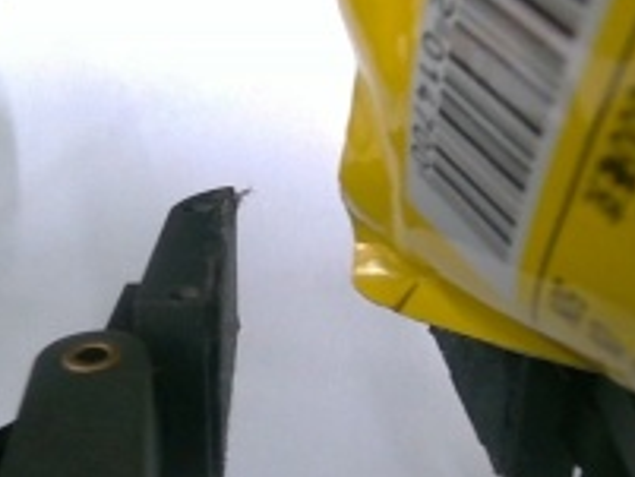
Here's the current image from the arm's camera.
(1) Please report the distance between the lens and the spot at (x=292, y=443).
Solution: 0.19 m
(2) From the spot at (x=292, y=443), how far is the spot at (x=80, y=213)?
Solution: 0.12 m
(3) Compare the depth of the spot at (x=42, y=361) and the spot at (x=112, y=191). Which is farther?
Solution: the spot at (x=112, y=191)
